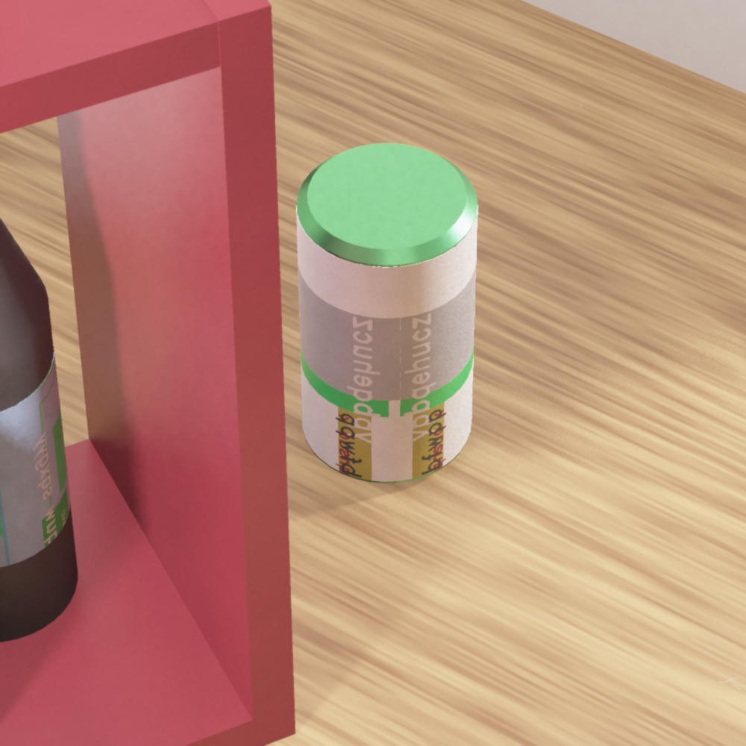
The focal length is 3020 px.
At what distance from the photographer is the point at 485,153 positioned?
4.268 feet

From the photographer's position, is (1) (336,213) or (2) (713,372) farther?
(2) (713,372)

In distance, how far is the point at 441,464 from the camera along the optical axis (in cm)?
116.1

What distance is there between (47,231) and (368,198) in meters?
0.216

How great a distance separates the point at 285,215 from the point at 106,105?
0.297 m

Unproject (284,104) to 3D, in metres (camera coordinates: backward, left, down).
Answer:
(-1.324, 0.039, -0.118)

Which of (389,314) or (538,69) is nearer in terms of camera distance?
(389,314)

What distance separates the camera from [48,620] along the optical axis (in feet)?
3.579

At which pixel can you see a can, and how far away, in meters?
[386,311], 1.094 meters

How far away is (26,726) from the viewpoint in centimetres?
106.0

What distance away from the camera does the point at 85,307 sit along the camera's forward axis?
43.15 inches

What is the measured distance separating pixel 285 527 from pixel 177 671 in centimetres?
10.4

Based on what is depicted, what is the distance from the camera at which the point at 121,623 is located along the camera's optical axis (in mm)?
1093

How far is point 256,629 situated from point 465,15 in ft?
1.409

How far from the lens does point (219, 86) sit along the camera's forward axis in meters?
0.860

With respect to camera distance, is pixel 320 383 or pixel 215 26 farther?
pixel 320 383

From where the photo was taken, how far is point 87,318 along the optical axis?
1098 mm

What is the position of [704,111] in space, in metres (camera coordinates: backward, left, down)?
(-1.320, -0.145, -0.114)
